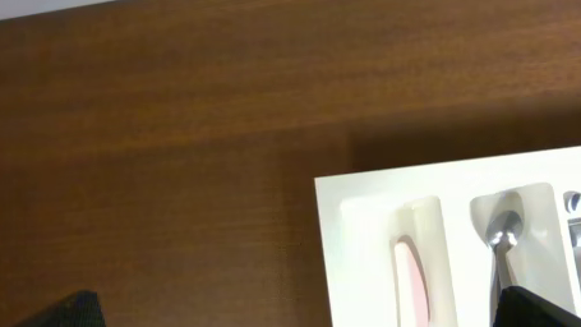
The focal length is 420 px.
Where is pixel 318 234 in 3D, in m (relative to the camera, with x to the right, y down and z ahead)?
(0.025, 0.062, 0.364)

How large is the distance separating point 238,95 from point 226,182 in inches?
3.20

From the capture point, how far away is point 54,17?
42.3 cm

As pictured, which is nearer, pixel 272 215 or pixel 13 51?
pixel 272 215

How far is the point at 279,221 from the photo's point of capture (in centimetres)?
37.0

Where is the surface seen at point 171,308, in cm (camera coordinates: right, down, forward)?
(-10.6, 13.0, 37.4)

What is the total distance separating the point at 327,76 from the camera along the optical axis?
379 millimetres

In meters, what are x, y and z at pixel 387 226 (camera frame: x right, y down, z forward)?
(0.084, 0.055, 0.355)

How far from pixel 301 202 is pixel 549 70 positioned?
9.68 inches

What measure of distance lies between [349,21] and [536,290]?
27.8 centimetres

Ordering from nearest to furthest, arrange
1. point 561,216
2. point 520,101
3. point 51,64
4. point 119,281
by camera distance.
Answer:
point 561,216, point 520,101, point 119,281, point 51,64

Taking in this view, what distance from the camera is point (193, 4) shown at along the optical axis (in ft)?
1.328

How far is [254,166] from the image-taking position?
1.243ft

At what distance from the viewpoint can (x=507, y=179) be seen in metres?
0.303

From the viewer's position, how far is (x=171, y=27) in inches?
15.94

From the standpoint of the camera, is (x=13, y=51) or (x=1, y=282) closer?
(x=1, y=282)

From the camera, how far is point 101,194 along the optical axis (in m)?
0.395

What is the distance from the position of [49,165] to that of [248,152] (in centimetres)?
19.7

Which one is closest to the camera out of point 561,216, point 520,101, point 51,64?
point 561,216

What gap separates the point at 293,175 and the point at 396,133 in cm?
9.9

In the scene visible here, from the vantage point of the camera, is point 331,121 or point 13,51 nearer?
point 331,121

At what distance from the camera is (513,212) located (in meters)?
0.332

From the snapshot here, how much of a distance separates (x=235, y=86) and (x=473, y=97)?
0.704 feet
